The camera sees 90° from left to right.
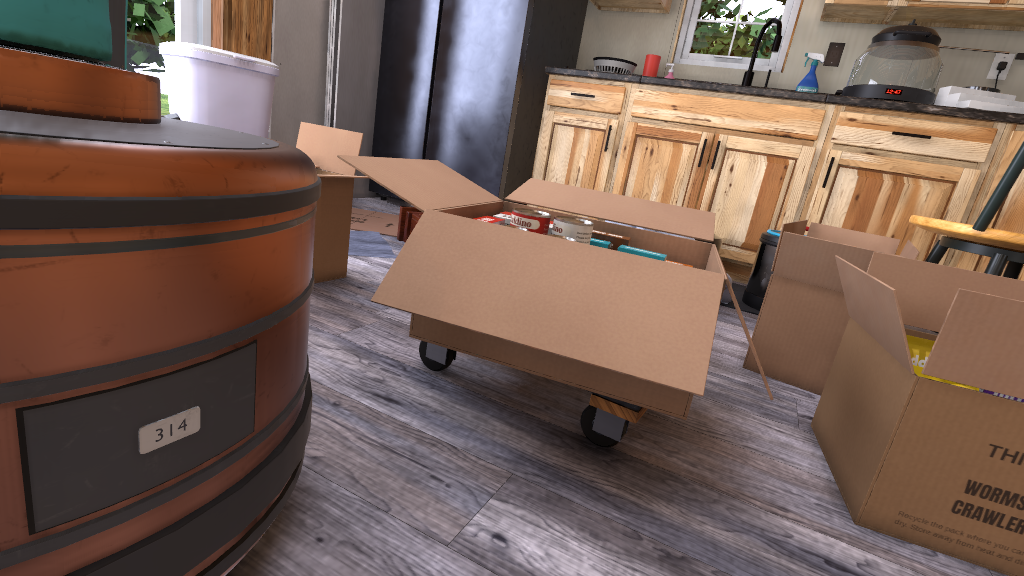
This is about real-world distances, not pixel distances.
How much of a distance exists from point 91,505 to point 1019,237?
5.506 ft

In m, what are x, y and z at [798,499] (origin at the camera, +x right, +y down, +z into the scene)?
(0.475, 0.351, 0.846)

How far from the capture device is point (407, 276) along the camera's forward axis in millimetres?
732

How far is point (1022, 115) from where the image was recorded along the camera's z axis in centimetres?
196.0

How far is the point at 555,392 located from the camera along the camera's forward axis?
1.074 meters

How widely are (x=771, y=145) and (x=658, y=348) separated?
7.005ft

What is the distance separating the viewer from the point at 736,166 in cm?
243.8

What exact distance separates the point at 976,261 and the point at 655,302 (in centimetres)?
224.5

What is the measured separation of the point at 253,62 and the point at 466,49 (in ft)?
3.597

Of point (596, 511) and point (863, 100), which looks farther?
point (863, 100)

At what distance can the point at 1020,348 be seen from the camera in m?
0.683

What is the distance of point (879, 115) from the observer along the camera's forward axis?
2.162 metres

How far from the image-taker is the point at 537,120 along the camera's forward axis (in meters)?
2.980

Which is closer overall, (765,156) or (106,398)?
(106,398)

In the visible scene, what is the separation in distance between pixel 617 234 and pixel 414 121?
86.65 inches

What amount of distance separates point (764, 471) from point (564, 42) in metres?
2.765

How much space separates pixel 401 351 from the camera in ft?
3.748

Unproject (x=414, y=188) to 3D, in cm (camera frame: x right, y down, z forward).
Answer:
(-17.0, -17.4, 89.1)

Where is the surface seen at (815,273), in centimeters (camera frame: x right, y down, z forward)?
(75.0, -3.6, 126.0)

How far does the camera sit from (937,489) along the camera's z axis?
756 millimetres

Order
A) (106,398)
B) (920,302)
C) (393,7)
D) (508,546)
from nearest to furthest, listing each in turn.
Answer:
(106,398), (508,546), (920,302), (393,7)

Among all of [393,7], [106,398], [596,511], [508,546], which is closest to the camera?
[106,398]

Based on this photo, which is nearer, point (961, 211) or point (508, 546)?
point (508, 546)
